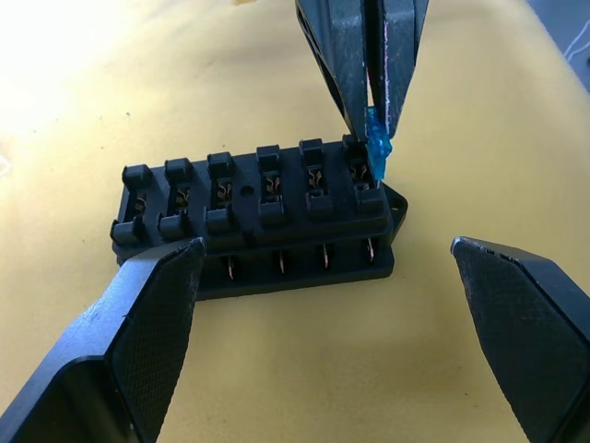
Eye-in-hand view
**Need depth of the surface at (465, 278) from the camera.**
10cm.

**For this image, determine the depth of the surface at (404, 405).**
10cm.

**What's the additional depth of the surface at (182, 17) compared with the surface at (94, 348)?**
18cm.

